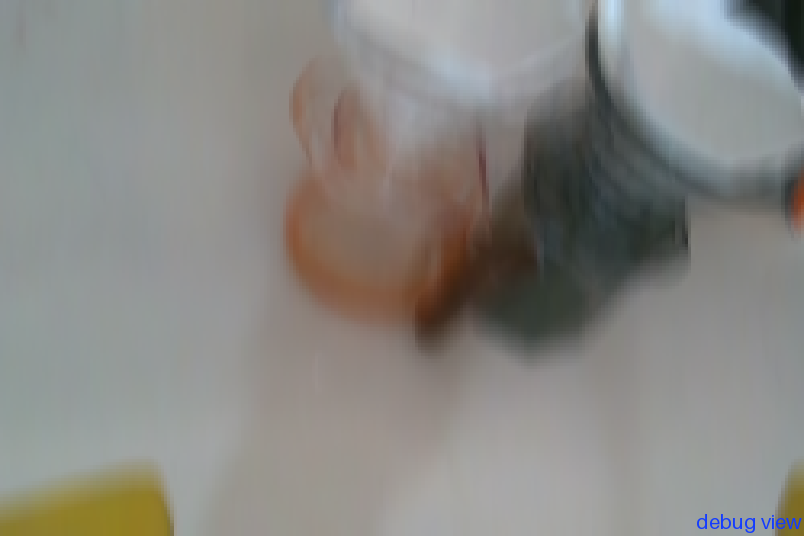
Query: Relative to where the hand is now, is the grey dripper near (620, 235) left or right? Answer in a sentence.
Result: Relative to my fingers, the grey dripper near (620, 235) is on my right.
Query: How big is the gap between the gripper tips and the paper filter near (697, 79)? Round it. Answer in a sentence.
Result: Distance from the claw tips to the paper filter near (697, 79) is estimated at 21cm.
